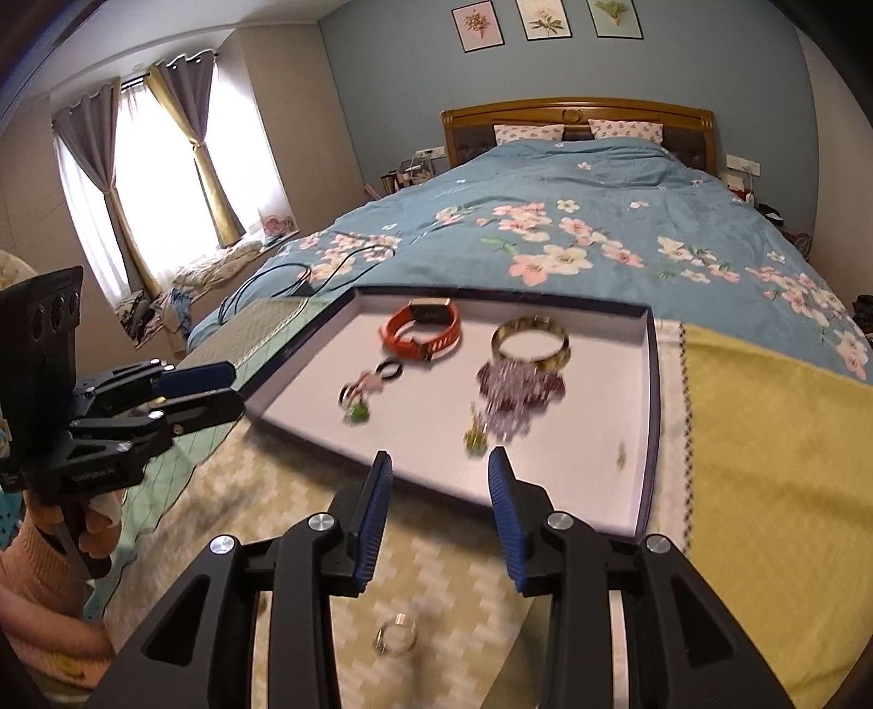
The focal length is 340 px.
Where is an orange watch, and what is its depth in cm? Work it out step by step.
Location: (429, 311)
Edges: (394, 353), (454, 304)
Size in the image = √((454 - 394)² + (353 - 304)²) = 77 px
Real size ≈ 6.8 cm
Depth = focal length × real size / size in the image = 340 × 6.8 / 77 = 30.0 cm
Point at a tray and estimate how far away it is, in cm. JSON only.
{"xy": [589, 449], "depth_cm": 18.2}
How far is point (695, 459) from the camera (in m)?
0.155
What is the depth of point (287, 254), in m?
0.990
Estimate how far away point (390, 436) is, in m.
0.224
